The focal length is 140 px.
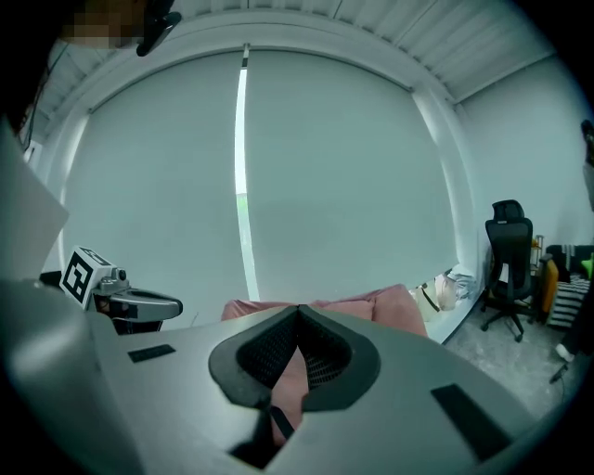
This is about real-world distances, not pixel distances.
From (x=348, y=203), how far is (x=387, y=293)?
446 millimetres

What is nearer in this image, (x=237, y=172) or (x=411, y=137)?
(x=237, y=172)

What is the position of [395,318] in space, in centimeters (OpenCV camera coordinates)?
(27.4, 23.0, 31.0)

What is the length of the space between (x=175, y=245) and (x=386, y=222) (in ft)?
3.46

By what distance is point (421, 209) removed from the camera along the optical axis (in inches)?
29.93

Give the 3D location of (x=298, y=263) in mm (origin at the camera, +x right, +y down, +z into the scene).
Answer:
(4, 119, 612)

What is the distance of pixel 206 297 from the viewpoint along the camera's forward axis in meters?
0.53

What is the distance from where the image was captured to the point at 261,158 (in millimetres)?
583

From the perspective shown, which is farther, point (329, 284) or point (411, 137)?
point (411, 137)

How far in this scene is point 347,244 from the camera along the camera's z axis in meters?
0.66

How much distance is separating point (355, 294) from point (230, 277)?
0.60 metres

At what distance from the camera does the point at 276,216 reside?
595 mm

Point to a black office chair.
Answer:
[506, 250]

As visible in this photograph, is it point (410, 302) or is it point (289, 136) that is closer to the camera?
point (410, 302)

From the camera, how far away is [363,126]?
0.71 meters

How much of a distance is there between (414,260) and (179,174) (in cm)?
137.2

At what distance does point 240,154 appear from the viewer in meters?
0.56

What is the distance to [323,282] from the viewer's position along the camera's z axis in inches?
24.87
